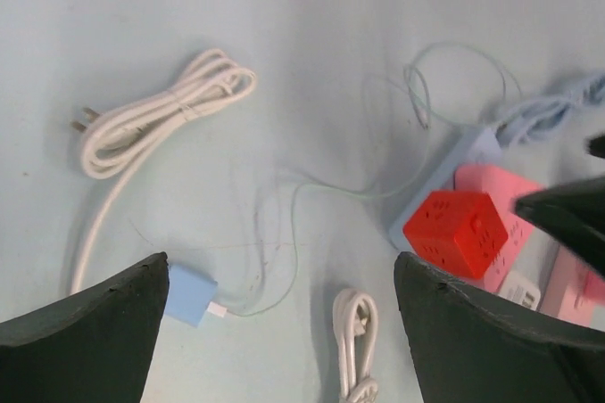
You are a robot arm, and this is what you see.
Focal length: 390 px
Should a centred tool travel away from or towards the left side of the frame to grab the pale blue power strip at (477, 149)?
Away from.

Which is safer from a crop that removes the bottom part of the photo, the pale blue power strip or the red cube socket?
The pale blue power strip.

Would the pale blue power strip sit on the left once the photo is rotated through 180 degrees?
Yes.

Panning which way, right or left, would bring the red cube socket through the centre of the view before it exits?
Right.

